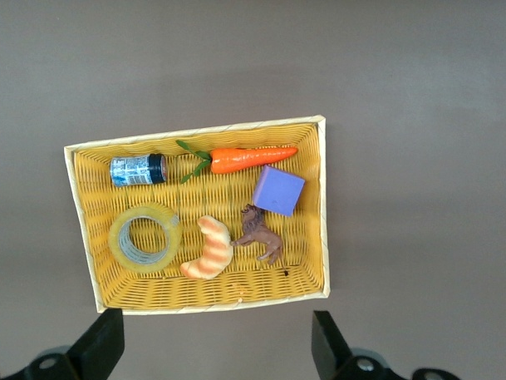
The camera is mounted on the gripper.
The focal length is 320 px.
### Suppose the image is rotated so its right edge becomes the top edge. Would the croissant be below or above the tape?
above

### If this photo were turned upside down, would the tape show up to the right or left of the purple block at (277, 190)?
right

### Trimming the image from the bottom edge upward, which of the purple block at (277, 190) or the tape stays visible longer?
the purple block

